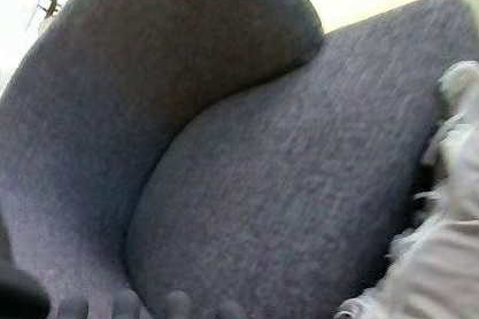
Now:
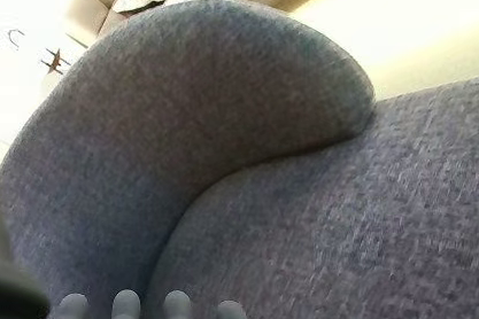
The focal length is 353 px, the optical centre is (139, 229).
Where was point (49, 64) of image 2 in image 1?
[47, 8]
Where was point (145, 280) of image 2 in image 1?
[133, 203]
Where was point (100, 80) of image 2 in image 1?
[94, 12]
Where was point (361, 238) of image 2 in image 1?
[294, 138]
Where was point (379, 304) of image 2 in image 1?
[298, 183]
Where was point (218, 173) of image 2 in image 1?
[198, 104]
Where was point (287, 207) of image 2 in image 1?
[248, 124]
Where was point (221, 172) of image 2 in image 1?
[200, 103]
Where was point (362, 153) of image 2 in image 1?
[307, 74]
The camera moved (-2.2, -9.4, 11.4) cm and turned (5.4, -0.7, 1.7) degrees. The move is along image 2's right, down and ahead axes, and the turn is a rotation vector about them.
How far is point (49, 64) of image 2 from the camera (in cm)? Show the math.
Match in image 1: (47, 8)
Lens distortion: too large to triangulate
Depth by eye ≈ 179.3 cm
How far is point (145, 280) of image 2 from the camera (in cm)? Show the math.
Match in image 1: (133, 203)
Lens distortion: small
Without the rotation = (133, 203) rotated by (-5.4, 0.7, -1.7) degrees = (137, 236)
Parallax in y = 236 - 280 = -44 px
Pixels from centre = 236 - 229 = 7 px
Depth = (focal length * move down - pixels from centre * move ahead) / parallax = (353 * (-9.4) - 7 * 11.4) / (-44) = (-3318.2 - 79.8) / (-44) = -3398 / (-44) = 77.2 cm
